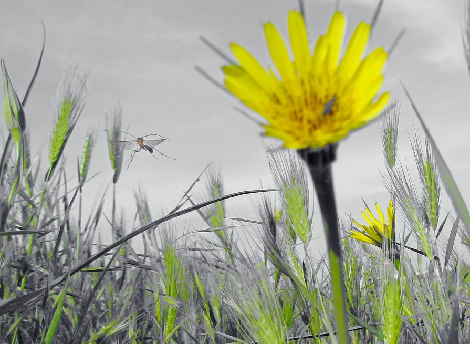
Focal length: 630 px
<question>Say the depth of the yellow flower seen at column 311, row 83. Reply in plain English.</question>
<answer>Estimated at 17.0 cm.</answer>
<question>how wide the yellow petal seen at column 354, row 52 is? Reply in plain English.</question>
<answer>roughly 0.5 cm</answer>
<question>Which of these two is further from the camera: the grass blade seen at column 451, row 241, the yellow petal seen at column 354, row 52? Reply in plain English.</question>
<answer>The grass blade is the more distant one.</answer>
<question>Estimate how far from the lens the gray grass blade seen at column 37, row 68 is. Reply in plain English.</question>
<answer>Approximately 25.6 cm.</answer>
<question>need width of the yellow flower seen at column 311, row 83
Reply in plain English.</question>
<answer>It's about 4.2 cm across.</answer>
